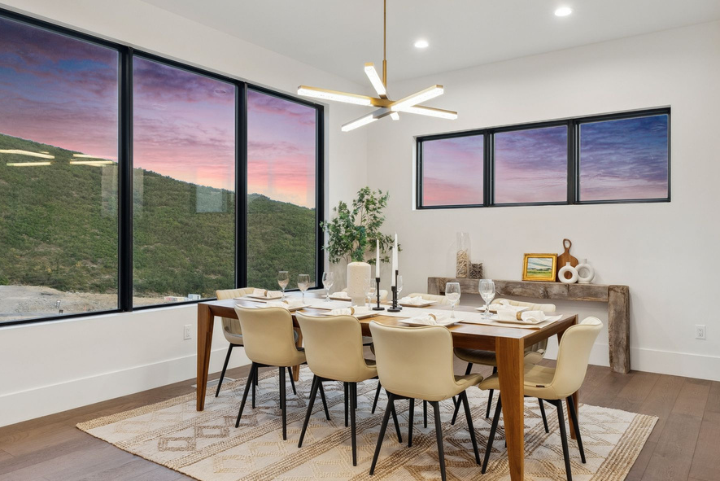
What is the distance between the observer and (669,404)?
12.3 feet

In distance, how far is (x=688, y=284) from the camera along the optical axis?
4.54 meters

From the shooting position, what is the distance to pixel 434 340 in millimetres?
2354

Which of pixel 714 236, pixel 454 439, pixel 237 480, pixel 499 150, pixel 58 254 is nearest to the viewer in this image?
pixel 237 480

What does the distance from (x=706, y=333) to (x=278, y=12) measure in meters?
4.48

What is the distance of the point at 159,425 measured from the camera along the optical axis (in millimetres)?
3241

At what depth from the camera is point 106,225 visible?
399 cm

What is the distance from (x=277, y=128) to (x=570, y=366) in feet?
13.0

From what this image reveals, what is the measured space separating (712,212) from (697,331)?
102 cm

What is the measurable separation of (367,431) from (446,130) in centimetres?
375

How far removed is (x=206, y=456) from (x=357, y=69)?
4.37 meters

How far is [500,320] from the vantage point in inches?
111

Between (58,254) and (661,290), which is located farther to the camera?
(661,290)

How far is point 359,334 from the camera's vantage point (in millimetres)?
2711

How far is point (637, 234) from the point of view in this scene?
4.77 metres

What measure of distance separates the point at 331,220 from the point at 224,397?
2662 millimetres

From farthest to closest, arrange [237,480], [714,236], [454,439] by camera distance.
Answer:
[714,236]
[454,439]
[237,480]

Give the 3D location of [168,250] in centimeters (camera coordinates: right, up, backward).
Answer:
(-161, -8, -441)

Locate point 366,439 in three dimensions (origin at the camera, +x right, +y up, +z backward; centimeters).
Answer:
(4, -114, -301)

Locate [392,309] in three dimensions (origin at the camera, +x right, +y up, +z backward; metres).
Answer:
(0.20, -0.43, -3.25)

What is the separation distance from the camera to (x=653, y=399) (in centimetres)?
386

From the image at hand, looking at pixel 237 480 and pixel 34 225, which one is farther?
pixel 34 225
